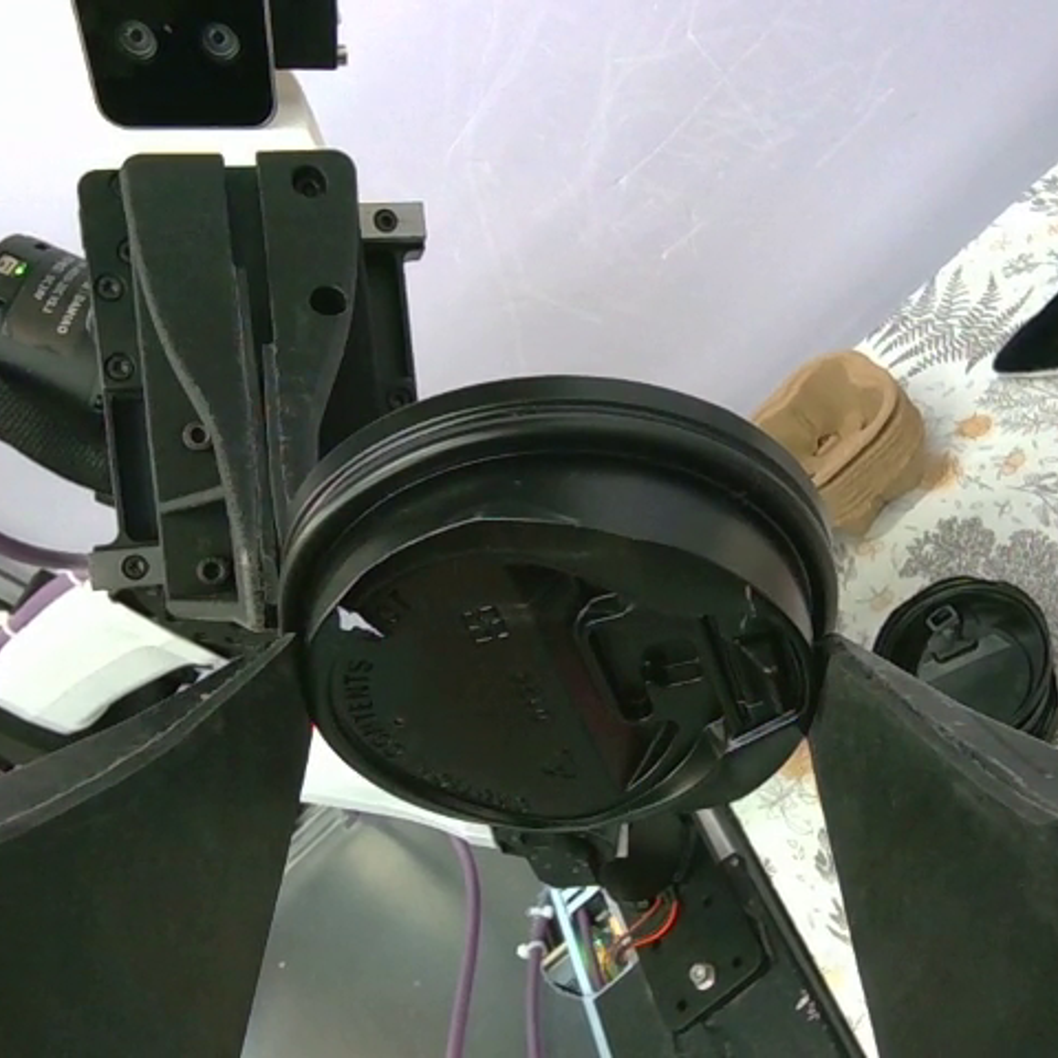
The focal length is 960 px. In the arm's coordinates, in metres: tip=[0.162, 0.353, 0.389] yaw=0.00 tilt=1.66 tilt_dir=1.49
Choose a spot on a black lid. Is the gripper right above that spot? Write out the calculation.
Black lid: pixel (964, 638)
Where the gripper would land: (557, 656)
Offset right in the picture ~ -0.011 m (as if seen from straight overhead; perspective puts the point's pixel right of the landing spot)
Offset up in the picture ~ 0.225 m
Picture right, in the arm's axes = (cos(yaw), sin(yaw)) = (cos(0.00), sin(0.00)) = (1.000, 0.000)
Picture up, in the arm's axes = (-sin(yaw), cos(yaw)) = (0.000, 1.000)
Move = offset right * picture right + offset up * picture up = -0.011 * (1.000, 0.000) + 0.225 * (0.000, 1.000) = (-0.011, 0.225) m
Target = tip + move = (0.162, 0.353) + (-0.011, 0.225) = (0.151, 0.578) m
Length of the move = sqrt((-0.011)**2 + 0.225**2) = 0.225 m
Lined up (within 0.02 m)? 0.225 >= 0.02, so no
